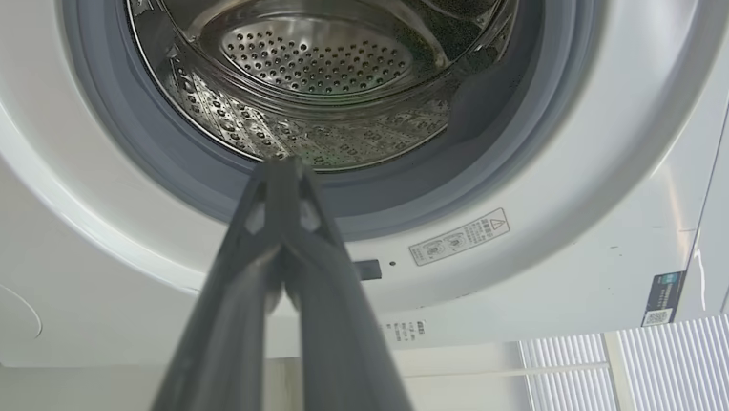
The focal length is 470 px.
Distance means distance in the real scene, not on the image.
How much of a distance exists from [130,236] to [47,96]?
0.14m

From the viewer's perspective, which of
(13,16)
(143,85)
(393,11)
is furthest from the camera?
(393,11)

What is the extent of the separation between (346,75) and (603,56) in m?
0.47

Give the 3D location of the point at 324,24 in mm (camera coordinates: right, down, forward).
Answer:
(-58, -264, 670)

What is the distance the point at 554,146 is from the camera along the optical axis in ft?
1.18

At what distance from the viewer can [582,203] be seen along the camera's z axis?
1.257 feet

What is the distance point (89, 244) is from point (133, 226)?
0.04 meters

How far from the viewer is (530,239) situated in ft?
1.34

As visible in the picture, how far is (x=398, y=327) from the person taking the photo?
0.46m

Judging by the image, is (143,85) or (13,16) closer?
(13,16)

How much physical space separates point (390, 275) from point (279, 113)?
382 mm

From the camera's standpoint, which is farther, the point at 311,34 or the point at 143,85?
the point at 311,34

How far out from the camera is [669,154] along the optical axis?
1.126 ft

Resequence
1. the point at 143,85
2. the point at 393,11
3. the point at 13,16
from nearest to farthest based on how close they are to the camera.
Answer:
the point at 13,16 < the point at 143,85 < the point at 393,11

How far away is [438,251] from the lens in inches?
16.76

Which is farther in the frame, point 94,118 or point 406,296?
point 406,296

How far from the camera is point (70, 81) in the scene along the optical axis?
0.32m

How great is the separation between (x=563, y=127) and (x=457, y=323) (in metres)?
0.20

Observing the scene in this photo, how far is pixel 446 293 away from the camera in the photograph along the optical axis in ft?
1.43

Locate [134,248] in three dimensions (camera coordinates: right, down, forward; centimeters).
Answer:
(-20.8, 4.1, 41.0)

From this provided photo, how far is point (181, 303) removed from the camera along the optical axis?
0.44m

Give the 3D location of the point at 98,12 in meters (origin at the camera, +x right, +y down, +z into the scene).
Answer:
(-0.178, -0.128, 0.284)

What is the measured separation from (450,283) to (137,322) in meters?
0.30
